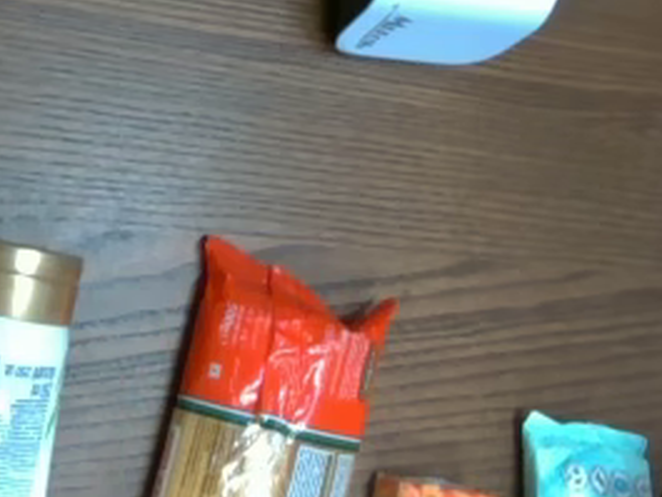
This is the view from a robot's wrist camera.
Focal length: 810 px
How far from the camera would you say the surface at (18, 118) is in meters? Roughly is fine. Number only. 0.32
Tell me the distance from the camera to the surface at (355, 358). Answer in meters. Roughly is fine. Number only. 0.35
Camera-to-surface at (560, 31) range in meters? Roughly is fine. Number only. 0.46
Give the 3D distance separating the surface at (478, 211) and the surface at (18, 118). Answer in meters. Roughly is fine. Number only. 0.23
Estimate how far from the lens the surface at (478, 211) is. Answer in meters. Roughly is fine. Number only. 0.43
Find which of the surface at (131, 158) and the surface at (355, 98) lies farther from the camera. surface at (355, 98)
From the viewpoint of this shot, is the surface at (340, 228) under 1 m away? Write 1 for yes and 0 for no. 1
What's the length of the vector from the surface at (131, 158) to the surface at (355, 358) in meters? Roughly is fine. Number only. 0.13
